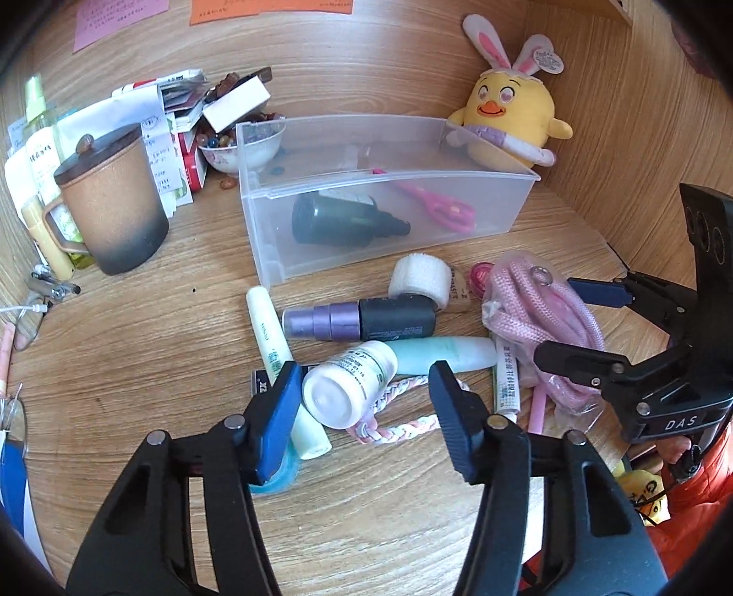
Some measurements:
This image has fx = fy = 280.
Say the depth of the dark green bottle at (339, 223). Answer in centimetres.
17.4 cm
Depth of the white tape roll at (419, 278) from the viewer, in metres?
0.161 m
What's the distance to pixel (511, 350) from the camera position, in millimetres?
159 mm
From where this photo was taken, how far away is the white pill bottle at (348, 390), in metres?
0.107 m
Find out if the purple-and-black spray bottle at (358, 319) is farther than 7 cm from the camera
yes
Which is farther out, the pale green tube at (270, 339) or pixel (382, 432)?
the pale green tube at (270, 339)
